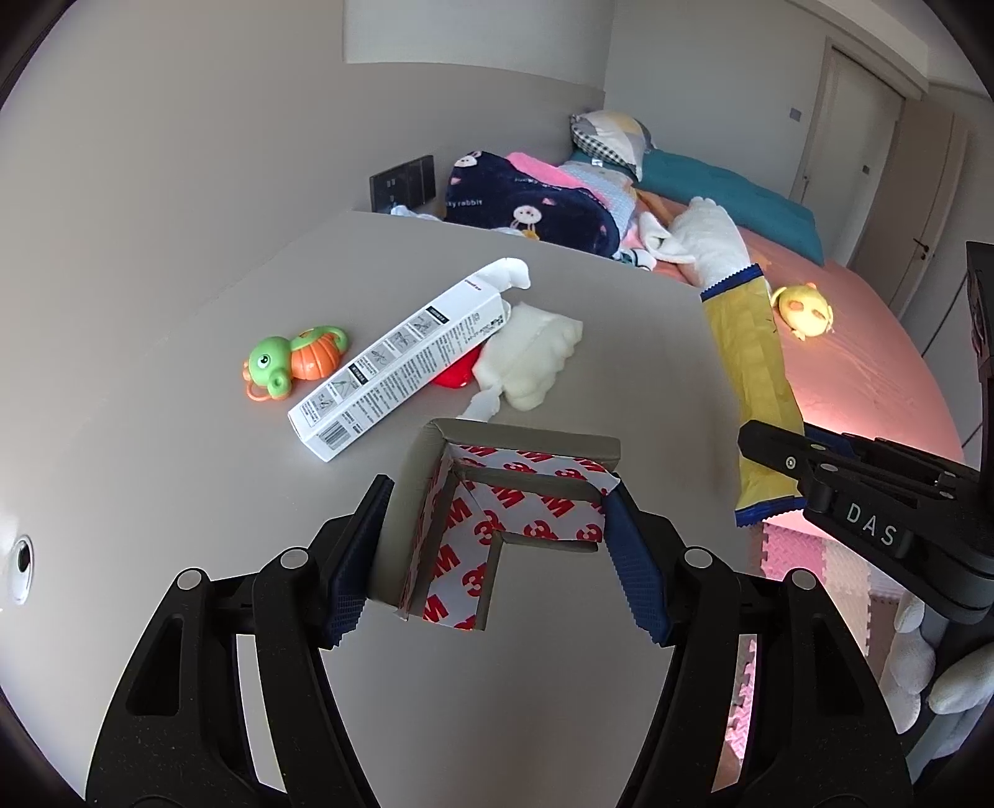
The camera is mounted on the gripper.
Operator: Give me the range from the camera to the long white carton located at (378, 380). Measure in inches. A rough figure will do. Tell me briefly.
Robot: Depth: 8 inches.
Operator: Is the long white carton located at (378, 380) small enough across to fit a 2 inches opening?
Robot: Yes.
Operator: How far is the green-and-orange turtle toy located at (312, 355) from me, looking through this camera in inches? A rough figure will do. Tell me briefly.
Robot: Looks like 9 inches.
